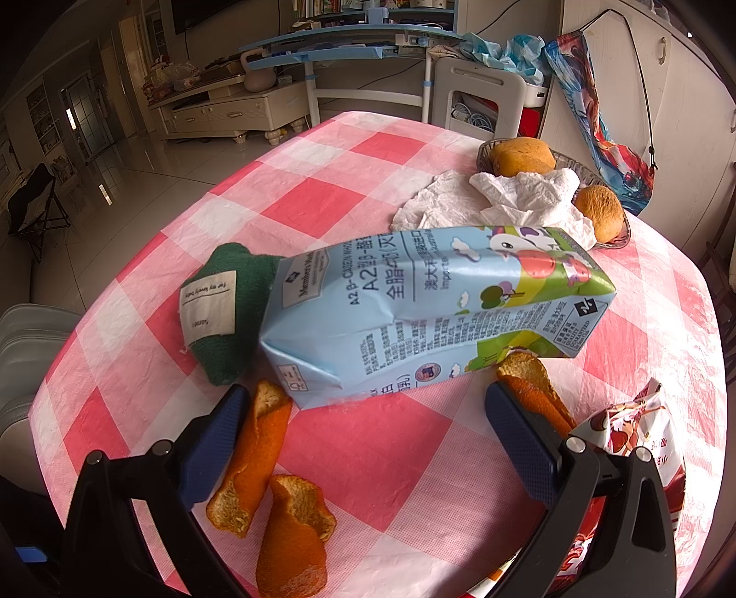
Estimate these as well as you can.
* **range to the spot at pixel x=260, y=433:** 87 mm.
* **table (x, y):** x=405, y=441
